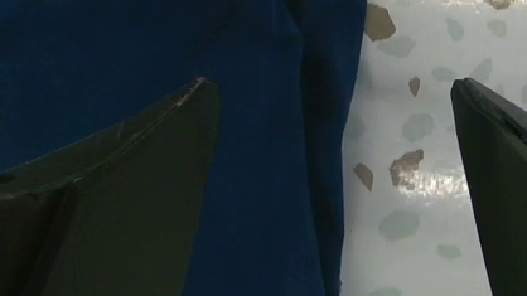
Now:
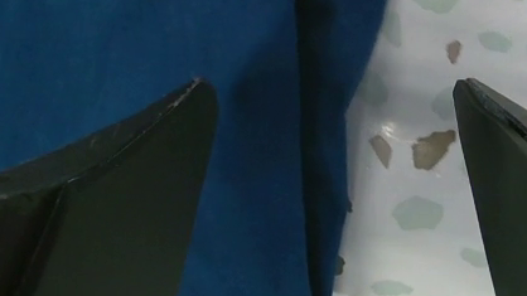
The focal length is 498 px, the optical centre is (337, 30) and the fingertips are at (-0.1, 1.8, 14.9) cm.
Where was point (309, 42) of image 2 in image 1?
[306, 92]
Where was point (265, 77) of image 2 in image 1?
[280, 125]
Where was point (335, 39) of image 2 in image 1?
[327, 87]
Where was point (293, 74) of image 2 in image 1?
[300, 120]
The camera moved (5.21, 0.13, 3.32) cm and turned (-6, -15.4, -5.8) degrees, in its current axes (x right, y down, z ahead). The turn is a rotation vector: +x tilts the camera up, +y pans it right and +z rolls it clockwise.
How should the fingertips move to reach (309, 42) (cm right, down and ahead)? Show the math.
Same point in image 1: (306, 92)
Lens distortion: small
Without the rotation = (306, 92) rotated by (6, 15.4, 5.8) degrees = (437, 43)
Disparity in x = 437 - 309 = 128 px
Pixels from centre = 437 - 337 = 100 px
Depth = (focal length * move right - pixels from centre * move ahead) / disparity = (498 * 5.21 - 100 * 3.32) / 128 = (2594.58 - 332) / 128 = 2262.58 / 128 = 17.7 cm
Right of the camera = (x - centre x) * depth / focal length = (309 - 337) * 17.7 / 498 = -1.0 cm
Down from the camera = (y - centre y) * depth / focal length = (42 - 30) * 17.7 / 498 = 0.4 cm
Offset = (right, down, depth) - fingertips = (-1.0, 0.4, 17.7) - (-0.1, 1.8, 14.9) = (-0.9, -1.4, 2.8) cm
Would the fingertips close on that exact spot? no
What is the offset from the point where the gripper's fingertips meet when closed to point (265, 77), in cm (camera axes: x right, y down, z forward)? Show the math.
Same point in image 1: (280, 125)
Lens distortion: small
Without the rotation = (280, 125) rotated by (6, 15.4, 5.8) degrees = (408, 72)
Disparity in x = 408 - 265 = 143 px
Pixels from centre = 408 - 337 = 71 px
Depth = (focal length * move right - pixels from centre * move ahead) / disparity = (498 * 5.21 - 71 * 3.32) / 143 = (2594.58 - 235.72) / 143 = 2358.86 / 143 = 16.5 cm
Right of the camera = (x - centre x) * depth / focal length = (265 - 337) * 16.5 / 498 = -2.4 cm
Down from the camera = (y - centre y) * depth / focal length = (77 - 30) * 16.5 / 498 = 1.6 cm
Offset = (right, down, depth) - fingertips = (-2.4, 1.6, 16.5) - (-0.1, 1.8, 14.9) = (-2.3, -0.2, 1.6) cm
Would the fingertips close on that exact spot? maybe
